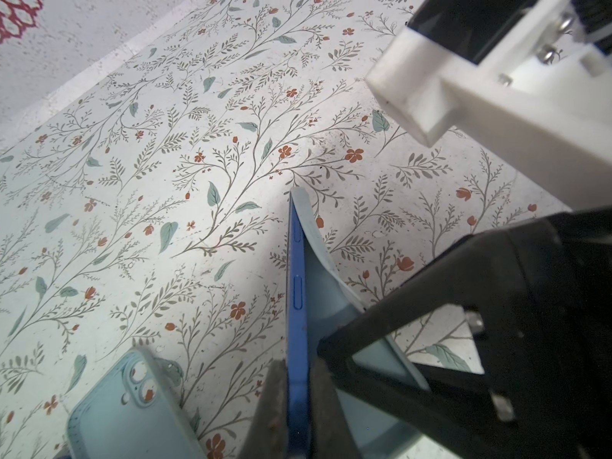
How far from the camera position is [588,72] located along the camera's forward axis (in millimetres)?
78

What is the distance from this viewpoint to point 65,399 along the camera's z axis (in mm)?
210

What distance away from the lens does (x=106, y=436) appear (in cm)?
19.2

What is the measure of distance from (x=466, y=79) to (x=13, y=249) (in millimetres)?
453

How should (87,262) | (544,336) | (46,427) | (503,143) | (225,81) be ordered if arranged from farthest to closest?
(225,81) > (87,262) > (46,427) > (503,143) > (544,336)

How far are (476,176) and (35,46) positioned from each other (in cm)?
64.0

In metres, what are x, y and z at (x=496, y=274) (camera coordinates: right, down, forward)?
(0.048, 0.011, 0.067)

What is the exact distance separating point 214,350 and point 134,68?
0.46m

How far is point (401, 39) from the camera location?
0.289 feet

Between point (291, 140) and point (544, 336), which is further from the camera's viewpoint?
point (291, 140)

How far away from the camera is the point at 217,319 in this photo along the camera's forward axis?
0.715 feet

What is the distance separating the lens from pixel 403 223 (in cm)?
22.7

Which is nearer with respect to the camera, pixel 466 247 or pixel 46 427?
pixel 466 247

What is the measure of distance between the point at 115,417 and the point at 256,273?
0.485ft

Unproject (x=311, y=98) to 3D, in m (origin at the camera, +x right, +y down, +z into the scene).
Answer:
(0.006, -0.151, 0.316)

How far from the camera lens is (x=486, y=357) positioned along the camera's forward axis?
7.2 cm

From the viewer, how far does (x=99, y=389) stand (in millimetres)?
206
